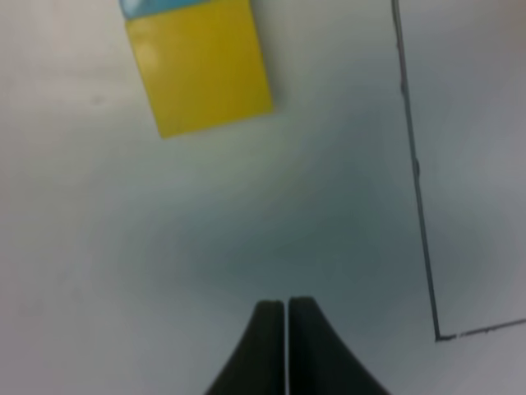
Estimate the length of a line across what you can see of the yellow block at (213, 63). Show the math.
True size ≈ 4.1 cm
Opposite edges: (143, 80), (260, 52)
Size in the image = √((260 − 143)² + (80 − 52)²) = 120 px
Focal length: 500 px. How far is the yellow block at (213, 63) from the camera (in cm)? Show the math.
Depth = focal length × true size ÷ size in the image = 500 × 4.1 ÷ 120 = 17.1 cm
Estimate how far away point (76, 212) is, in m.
0.212
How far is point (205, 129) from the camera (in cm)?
20.9
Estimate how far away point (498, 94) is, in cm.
22.3
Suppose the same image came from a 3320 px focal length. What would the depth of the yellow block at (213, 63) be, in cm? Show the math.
Depth = focal length × true size ÷ size in the image = 3320 × 4.1 ÷ 120 = 113.4 cm
